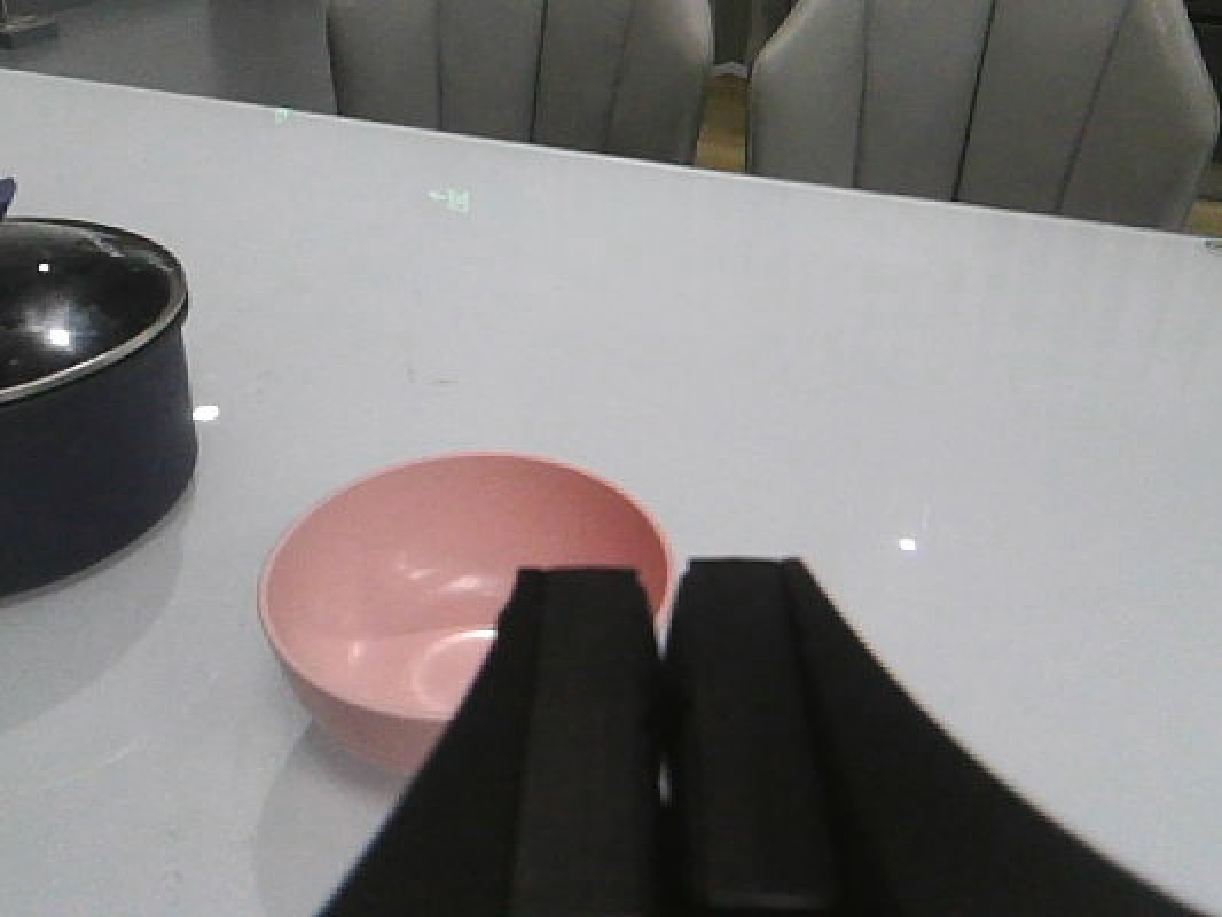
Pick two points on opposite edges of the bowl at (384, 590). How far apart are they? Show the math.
Physical size ≈ 13.4 cm
Edges: (290, 682), (616, 486)
Size in pixels = √((616 − 290)² + (682 − 486)²) = 380 px
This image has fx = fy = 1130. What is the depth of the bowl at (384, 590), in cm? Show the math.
Depth = focal length × physical size ÷ size in pixels = 1130 × 13.4 ÷ 380 = 39.8 cm
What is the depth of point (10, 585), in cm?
42.3
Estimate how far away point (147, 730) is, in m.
0.383
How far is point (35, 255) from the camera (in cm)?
47.8
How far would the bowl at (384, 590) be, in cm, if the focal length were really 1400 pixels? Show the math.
Depth = focal length × physical size ÷ size in pixels = 1400 × 13.4 ÷ 380 = 49.4 cm
